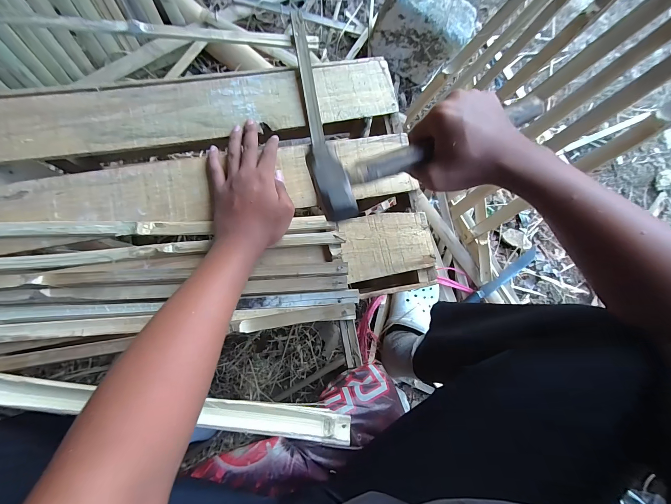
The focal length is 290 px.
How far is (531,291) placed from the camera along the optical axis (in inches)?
33.20

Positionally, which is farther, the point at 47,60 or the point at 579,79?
the point at 47,60

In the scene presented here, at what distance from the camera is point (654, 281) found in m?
0.251

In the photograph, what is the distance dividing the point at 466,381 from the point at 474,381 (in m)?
0.015

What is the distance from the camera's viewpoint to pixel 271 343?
2.322 ft

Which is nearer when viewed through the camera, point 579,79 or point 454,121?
point 454,121

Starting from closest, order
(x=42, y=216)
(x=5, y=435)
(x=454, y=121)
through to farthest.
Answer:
(x=454, y=121)
(x=5, y=435)
(x=42, y=216)

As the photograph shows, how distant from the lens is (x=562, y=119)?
0.524m

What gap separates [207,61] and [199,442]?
885 millimetres

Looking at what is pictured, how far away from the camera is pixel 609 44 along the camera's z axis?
0.461 m

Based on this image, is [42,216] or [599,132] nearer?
[42,216]

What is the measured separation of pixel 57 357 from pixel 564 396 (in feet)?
1.984

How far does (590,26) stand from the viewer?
479mm

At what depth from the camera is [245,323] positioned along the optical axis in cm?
36.0

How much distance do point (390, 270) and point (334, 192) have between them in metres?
0.187

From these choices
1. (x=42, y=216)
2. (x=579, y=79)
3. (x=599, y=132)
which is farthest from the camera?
(x=599, y=132)

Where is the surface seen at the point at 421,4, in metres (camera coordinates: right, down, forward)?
(0.180, -0.518, 0.614)

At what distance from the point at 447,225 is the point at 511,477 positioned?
0.524m

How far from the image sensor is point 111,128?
1.332 ft

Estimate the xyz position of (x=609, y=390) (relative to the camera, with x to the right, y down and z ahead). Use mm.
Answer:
(289, 146, 308)

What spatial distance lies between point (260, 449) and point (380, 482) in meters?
0.202

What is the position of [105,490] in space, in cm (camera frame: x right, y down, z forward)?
(-13.7, 14.2, 17.4)

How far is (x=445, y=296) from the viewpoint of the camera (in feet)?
2.537
